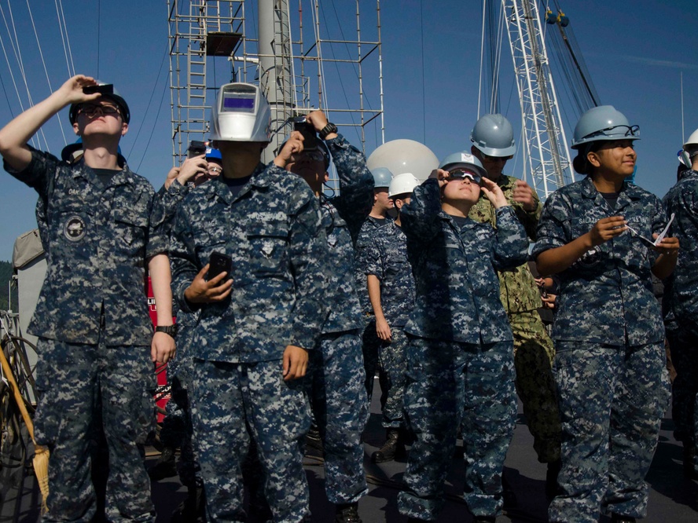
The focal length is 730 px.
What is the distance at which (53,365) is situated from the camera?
3.49 meters

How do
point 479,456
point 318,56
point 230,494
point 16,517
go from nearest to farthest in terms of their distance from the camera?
point 230,494
point 479,456
point 16,517
point 318,56

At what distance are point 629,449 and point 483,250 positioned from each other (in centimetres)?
131

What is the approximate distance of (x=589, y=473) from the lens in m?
3.68

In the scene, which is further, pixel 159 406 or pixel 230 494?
pixel 159 406

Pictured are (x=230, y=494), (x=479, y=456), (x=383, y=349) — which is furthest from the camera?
(x=383, y=349)

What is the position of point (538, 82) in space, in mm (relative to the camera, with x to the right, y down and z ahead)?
(12004, -11355, 46009)

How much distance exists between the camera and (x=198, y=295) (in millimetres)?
3145

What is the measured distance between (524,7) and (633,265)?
46631 millimetres

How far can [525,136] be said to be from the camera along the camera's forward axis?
43.8 m

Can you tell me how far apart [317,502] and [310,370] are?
4.08 feet

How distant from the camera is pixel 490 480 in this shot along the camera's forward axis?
3813mm

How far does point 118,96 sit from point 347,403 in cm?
204

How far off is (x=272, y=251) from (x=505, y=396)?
5.09ft

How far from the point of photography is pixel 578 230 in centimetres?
394

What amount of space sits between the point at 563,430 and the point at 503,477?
1341 mm

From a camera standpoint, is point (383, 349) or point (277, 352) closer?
point (277, 352)

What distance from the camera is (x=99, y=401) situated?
361 cm

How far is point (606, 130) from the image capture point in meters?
3.95

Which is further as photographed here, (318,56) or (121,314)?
(318,56)

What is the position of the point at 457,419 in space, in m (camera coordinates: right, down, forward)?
(0.58, 0.84, 3.87)

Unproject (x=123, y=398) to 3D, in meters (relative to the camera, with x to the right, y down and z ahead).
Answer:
(-1.09, 0.66, 3.55)

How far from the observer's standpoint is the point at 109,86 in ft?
11.9
